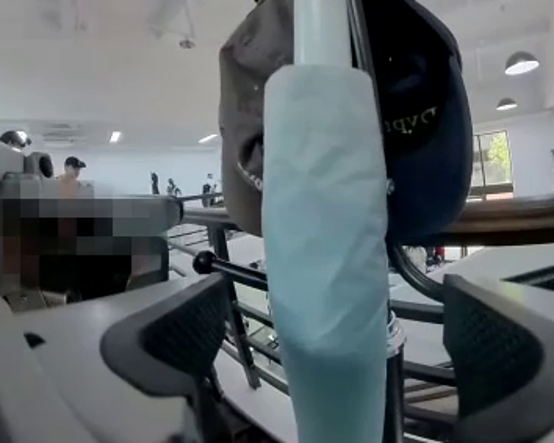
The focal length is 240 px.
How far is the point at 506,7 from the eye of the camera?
1575 millimetres

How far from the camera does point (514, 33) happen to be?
6.509ft

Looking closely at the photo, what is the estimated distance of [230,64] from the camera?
0.601ft

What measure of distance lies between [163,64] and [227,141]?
499.2 cm

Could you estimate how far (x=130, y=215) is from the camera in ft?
0.479

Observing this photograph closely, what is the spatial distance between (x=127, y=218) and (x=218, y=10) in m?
3.976

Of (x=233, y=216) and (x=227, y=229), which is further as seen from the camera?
(x=227, y=229)

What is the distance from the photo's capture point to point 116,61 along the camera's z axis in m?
3.440

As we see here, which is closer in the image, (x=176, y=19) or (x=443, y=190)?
(x=443, y=190)

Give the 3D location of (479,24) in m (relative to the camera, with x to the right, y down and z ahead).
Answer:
(3.288, -3.169, 2.109)

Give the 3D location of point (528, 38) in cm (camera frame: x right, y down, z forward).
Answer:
(454.6, -317.2, 193.7)

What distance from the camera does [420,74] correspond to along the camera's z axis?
0.130m

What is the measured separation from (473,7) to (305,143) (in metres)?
4.613

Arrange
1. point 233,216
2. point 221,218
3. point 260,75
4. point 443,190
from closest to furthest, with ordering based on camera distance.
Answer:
point 443,190 → point 260,75 → point 233,216 → point 221,218

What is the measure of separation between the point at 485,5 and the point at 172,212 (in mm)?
4731

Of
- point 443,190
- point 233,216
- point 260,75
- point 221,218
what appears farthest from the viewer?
point 221,218

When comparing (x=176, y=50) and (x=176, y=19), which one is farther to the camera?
(x=176, y=50)

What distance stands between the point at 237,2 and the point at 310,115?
3.883 m

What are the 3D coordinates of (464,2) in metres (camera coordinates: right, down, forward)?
(2.689, -3.176, 1.826)

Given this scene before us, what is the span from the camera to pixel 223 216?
3.020 feet

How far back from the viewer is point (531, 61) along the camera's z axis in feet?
5.000

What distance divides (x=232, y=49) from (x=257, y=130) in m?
0.094

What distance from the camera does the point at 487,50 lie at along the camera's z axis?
2.625m
